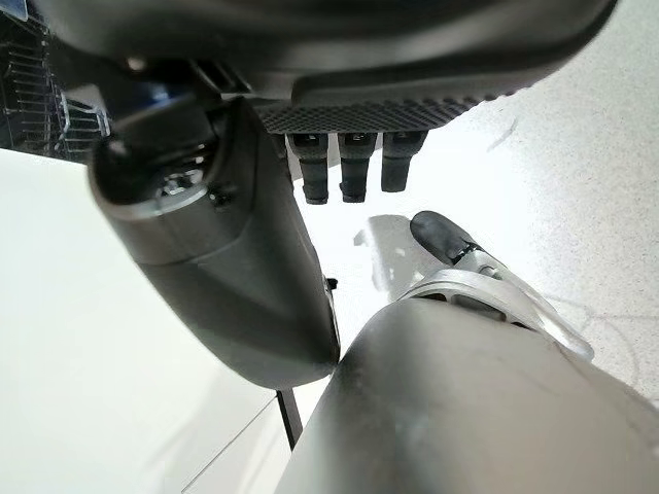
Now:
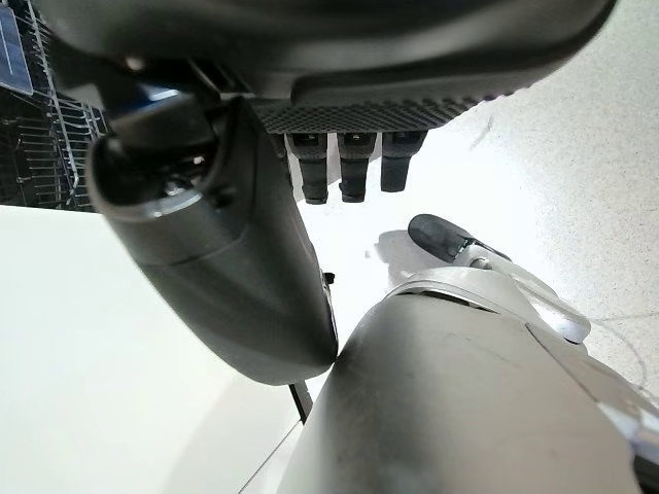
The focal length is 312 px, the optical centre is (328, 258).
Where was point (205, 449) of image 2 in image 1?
[181, 422]
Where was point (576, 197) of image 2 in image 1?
[589, 216]
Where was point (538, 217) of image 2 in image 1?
[546, 231]
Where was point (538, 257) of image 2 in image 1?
[538, 271]
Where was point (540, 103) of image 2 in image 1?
[573, 112]
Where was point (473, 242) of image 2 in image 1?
[474, 247]
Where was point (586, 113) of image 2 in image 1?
[617, 131]
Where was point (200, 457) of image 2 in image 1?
[175, 430]
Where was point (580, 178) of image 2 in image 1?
[597, 198]
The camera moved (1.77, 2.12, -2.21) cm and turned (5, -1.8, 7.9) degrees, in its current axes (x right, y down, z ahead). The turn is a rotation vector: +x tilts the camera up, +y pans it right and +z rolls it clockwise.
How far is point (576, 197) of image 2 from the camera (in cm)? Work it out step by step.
Match in image 1: (589, 216)
Lens distortion: small
Without the rotation = (589, 216) rotated by (-5, 1.8, -7.9) degrees = (596, 206)
Parallax in x = 596 - 576 = 20 px
Pixels from centre = 596 - 328 = 268 px
Depth = (focal length · move right - pixels from centre · move ahead) / parallax = (312 · 1.77 - 268 · (-2.21)) / 20 = (552.24 - (-592.28)) / 20 = 1144.52 / 20 = 57.2 cm
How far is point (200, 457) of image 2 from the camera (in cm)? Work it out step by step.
Match in image 1: (175, 430)
Lens distortion: small
Without the rotation = (175, 430) rotated by (-5, 1.8, -7.9) degrees = (207, 485)
Parallax in y = 485 - 457 = 28 px
Pixels from centre = 485 - 258 = 227 px
Depth = (focal length · move down - pixels from centre · move ahead) / parallax = (312 · 2.12 - 227 · (-2.21)) / 28 = (661.44 - (-501.67)) / 28 = 1163.11 / 28 = 41.5 cm
